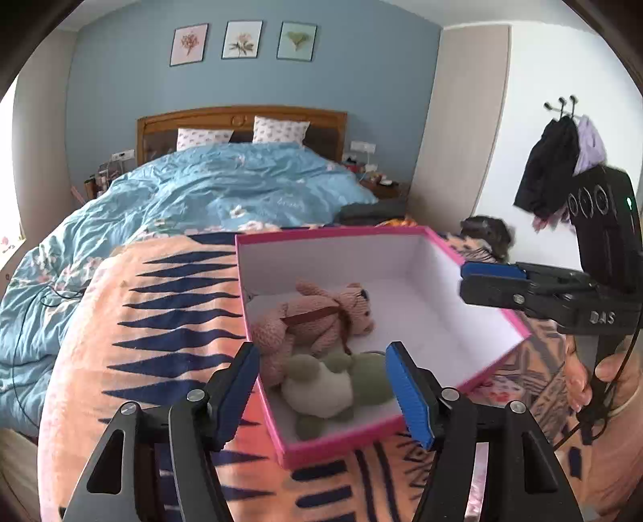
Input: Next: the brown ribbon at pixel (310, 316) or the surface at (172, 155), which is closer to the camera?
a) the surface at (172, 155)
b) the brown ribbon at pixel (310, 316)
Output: b) the brown ribbon at pixel (310, 316)
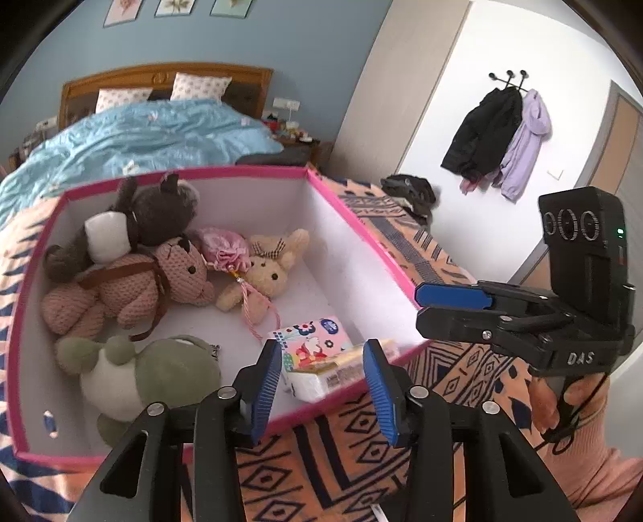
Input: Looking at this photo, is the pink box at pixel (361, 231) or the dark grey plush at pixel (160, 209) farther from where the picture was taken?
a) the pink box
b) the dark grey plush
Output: a) the pink box
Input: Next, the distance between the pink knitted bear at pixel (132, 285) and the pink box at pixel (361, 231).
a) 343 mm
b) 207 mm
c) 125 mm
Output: b) 207 mm
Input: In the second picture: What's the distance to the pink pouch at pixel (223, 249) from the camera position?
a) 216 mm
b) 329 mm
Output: a) 216 mm
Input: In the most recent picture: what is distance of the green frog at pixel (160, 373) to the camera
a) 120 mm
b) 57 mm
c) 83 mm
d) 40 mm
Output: a) 120 mm
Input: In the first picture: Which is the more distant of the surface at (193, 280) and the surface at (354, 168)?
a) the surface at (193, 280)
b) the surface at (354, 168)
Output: b) the surface at (354, 168)
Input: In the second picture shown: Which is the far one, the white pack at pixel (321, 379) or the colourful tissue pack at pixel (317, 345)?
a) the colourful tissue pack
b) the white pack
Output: a) the colourful tissue pack
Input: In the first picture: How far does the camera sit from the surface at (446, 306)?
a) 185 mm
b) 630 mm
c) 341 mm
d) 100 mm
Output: c) 341 mm
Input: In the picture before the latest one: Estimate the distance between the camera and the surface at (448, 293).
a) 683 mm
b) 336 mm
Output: b) 336 mm
